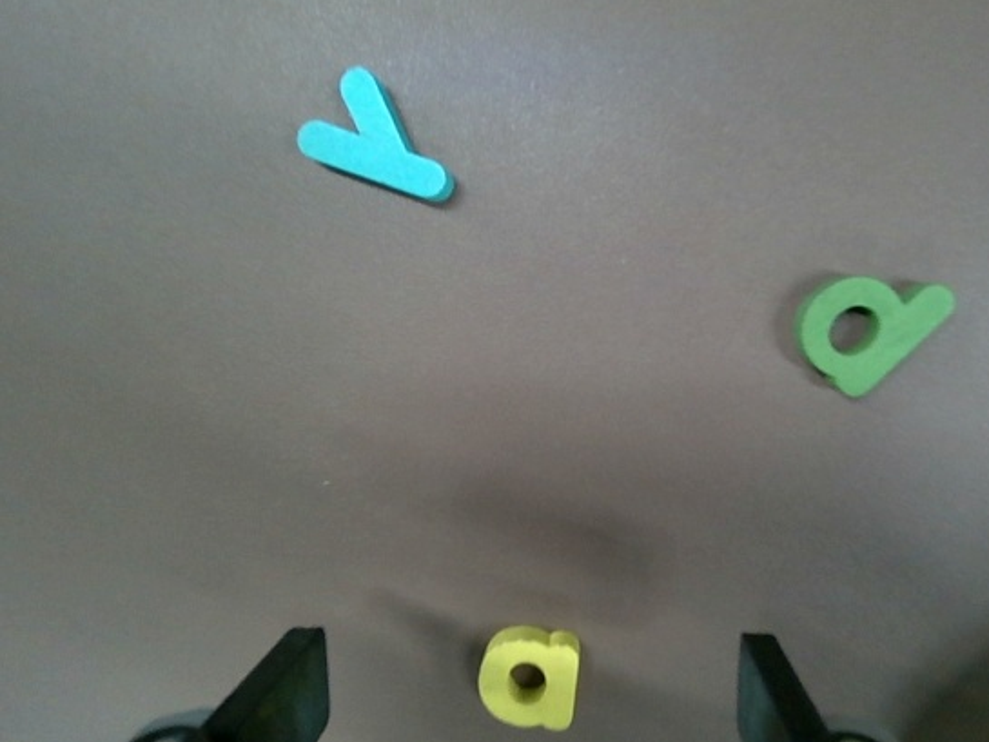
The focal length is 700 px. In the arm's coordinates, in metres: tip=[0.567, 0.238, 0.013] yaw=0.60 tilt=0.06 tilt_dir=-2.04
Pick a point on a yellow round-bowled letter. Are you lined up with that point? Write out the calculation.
Yellow round-bowled letter: at (530, 677)
Spot straight below the gripper: (546, 614)
Gap right in the image: about -0.005 m
Gap up in the image: about -0.018 m
Image right, in the arm's axes = (cos(yaw), sin(yaw)) = (cos(0.60), sin(0.60)) = (0.825, 0.565)
Image up, in the arm's axes = (-sin(yaw), cos(yaw)) = (-0.565, 0.825)
Move = gap right * image right + gap up * image up = -0.005 * (0.825, 0.565) + (-0.018) * (-0.565, 0.825) = (0.006, -0.018) m
New position = tip + move = (0.567, 0.238) + (0.006, -0.018) = (0.573, 0.220) m
Length of the move = sqrt(0.006^2 + (-0.018)^2) = 0.019 m
Lined up (within 0.02 m)? 0.019 < 0.02, so yes
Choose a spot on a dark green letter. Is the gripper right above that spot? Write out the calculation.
Dark green letter: at (870, 334)
Spot straight below the gripper: (546, 614)
Gap right in the image: about 0.077 m
Gap up in the image: about 0.072 m
Image right, in the arm's axes = (cos(yaw), sin(yaw)) = (cos(0.60), sin(0.60)) = (0.825, 0.565)
Image up, in the arm's axes = (-sin(yaw), cos(yaw)) = (-0.565, 0.825)
Move = gap right * image right + gap up * image up = 0.077 * (0.825, 0.565) + 0.072 * (-0.565, 0.825) = (0.023, 0.103) m
New position = tip + move = (0.567, 0.238) + (0.023, 0.103) = (0.590, 0.341) m
Length of the move = sqrt(0.023^2 + 0.103^2) = 0.106 m
Lined up (within 0.02 m)? 0.106 >= 0.02, so no
